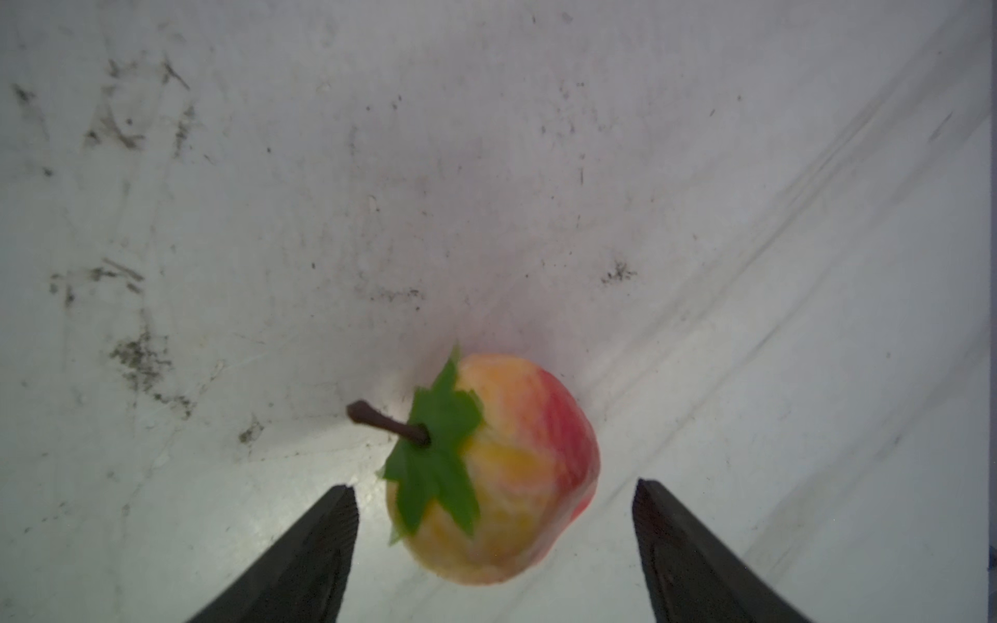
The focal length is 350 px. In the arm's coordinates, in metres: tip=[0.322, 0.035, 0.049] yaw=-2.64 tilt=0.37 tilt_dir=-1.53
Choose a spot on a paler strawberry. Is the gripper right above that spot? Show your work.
Paler strawberry: at (518, 475)
Spot straight below the gripper: (488, 500)
Gap right in the picture ≈ 0.005 m
Gap up in the picture ≈ 0.013 m
Picture right, in the arm's axes = (cos(yaw), sin(yaw)) = (cos(-2.64), sin(-2.64)) = (-0.877, -0.481)
Picture up, in the arm's axes = (-sin(yaw), cos(yaw)) = (0.481, -0.877)
Move = gap right * picture right + gap up * picture up = 0.005 * (-0.877, -0.481) + 0.013 * (0.481, -0.877) = (0.002, -0.014) m
New position = tip + move = (0.322, 0.035) + (0.002, -0.014) = (0.324, 0.021) m
Length of the move = sqrt(0.002^2 + (-0.014)^2) = 0.014 m
Lined up (within 0.02 m)? 0.014 < 0.02, so yes
